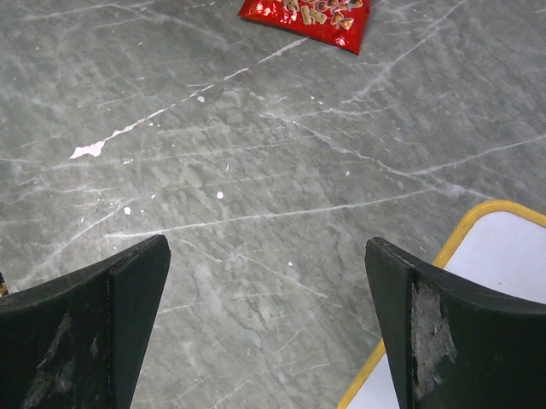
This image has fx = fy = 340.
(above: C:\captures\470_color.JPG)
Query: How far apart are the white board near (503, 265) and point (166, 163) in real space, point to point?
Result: 30.3cm
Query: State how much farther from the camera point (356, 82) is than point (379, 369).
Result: 13.1cm
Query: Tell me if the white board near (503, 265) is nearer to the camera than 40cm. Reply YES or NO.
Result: YES
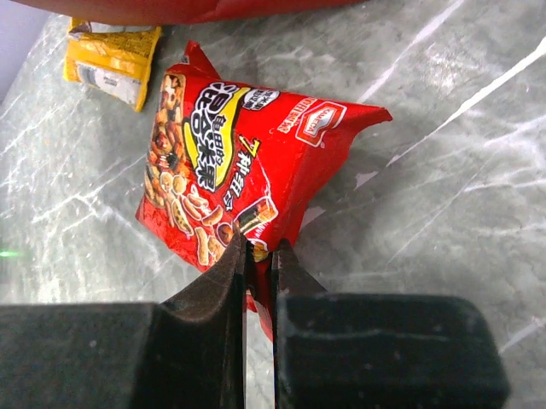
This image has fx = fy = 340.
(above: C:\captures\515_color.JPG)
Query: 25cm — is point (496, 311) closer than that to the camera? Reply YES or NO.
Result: YES
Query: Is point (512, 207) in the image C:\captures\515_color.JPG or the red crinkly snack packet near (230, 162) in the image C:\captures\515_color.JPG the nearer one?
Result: point (512, 207) in the image C:\captures\515_color.JPG
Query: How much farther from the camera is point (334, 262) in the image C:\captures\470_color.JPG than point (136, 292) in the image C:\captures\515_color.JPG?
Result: 9.0cm
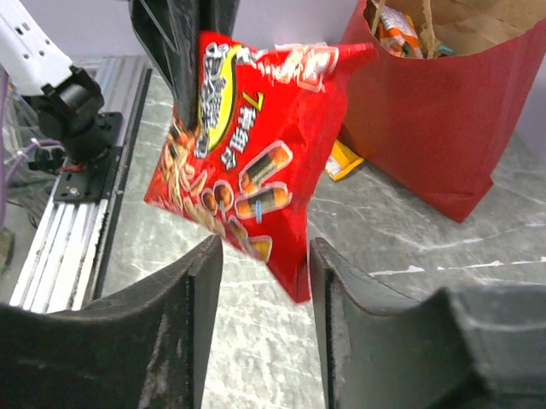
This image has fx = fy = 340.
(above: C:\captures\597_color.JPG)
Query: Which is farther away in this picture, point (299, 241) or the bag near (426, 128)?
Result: the bag near (426, 128)
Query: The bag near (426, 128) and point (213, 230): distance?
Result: 33.8cm
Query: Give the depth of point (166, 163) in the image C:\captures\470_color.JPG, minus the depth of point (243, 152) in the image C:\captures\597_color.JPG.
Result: 21.1cm
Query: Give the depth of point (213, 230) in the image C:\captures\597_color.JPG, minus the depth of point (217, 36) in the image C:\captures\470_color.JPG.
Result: -22.3cm
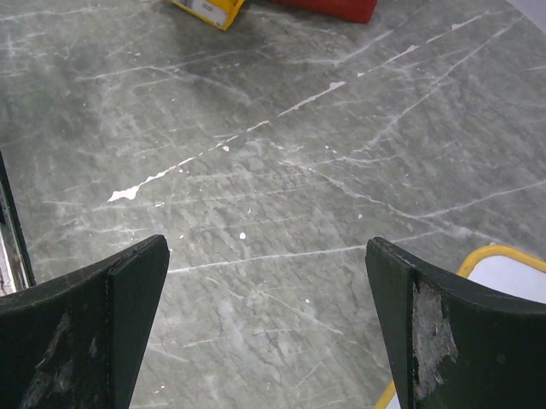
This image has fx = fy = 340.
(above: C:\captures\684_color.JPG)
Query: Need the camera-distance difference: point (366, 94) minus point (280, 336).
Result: 9.4cm
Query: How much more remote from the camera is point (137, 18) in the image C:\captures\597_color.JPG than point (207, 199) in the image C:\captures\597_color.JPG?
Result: 3.9cm
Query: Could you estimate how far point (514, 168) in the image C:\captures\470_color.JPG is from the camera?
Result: 34.1cm
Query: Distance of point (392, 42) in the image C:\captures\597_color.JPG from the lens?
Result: 42.6cm
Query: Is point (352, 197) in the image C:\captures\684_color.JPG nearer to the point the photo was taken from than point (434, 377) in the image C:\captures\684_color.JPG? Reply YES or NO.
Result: NO
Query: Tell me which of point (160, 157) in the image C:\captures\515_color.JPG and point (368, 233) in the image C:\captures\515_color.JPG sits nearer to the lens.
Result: point (368, 233) in the image C:\captures\515_color.JPG
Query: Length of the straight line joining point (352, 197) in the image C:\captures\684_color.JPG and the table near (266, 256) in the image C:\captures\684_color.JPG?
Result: 11.7cm
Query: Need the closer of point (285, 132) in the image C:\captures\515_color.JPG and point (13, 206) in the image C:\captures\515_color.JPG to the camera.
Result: point (285, 132) in the image C:\captures\515_color.JPG
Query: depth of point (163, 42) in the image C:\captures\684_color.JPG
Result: 47.5cm
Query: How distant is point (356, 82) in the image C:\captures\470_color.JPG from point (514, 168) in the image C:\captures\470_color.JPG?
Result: 18.6cm
